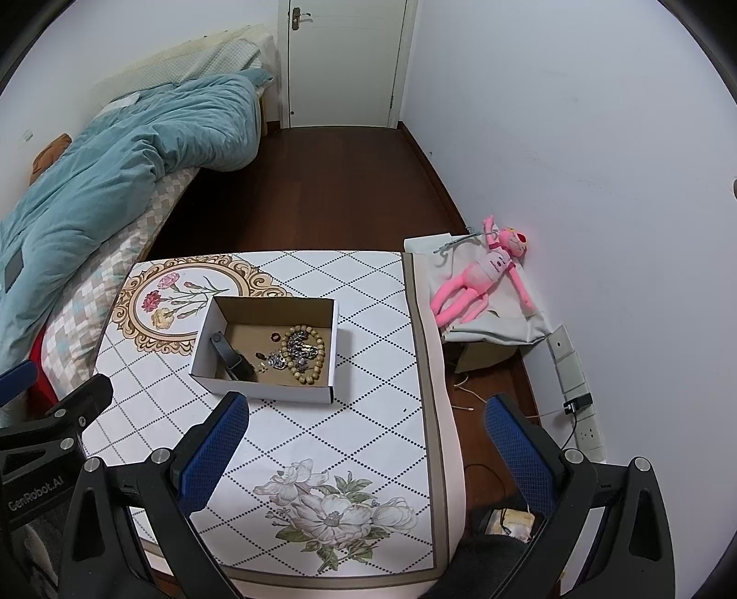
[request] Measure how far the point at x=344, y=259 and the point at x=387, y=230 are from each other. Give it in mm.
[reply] 784 mm
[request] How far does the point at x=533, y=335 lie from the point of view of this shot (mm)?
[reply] 741 mm
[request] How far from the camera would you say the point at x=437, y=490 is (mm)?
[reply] 299 mm
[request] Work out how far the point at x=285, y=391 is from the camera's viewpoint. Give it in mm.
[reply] 313 mm
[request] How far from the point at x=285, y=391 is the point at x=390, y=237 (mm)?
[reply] 1001 mm
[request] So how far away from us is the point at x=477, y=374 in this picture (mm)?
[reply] 867 mm
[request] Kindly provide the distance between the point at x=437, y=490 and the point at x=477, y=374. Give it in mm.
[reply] 628 mm
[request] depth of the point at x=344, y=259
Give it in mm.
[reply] 512 mm
